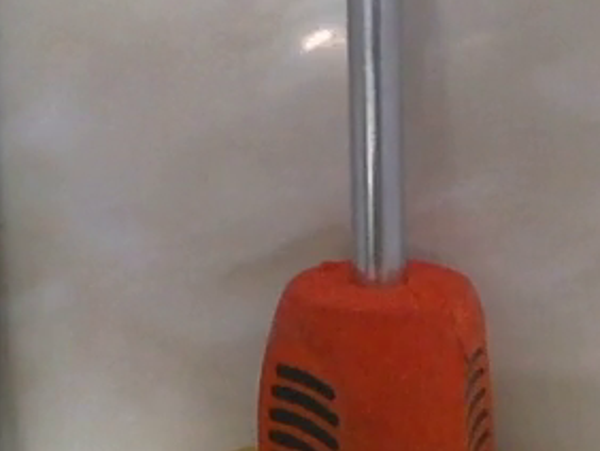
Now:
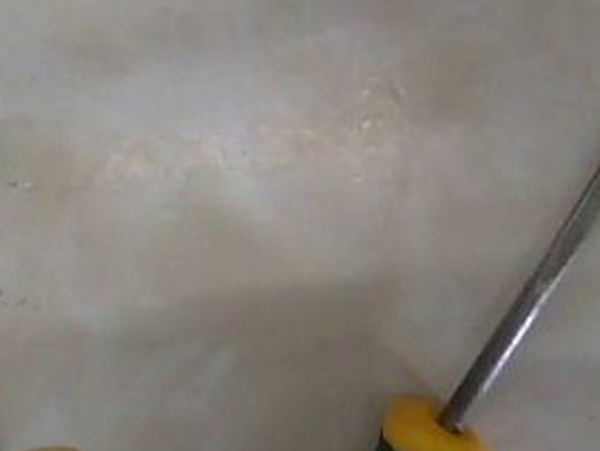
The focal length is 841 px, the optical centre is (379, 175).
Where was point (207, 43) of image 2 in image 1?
out of view
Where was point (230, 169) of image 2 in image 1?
out of view
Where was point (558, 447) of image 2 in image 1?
out of view
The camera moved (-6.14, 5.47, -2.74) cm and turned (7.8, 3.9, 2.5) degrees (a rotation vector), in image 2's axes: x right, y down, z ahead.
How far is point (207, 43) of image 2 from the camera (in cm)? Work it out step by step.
Match in image 1: out of view, so can't triangulate
Depth by eye ~ 12.5 cm
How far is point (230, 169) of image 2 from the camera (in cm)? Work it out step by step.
Match in image 1: out of view, so can't triangulate
Depth by eye ~ 12.6 cm
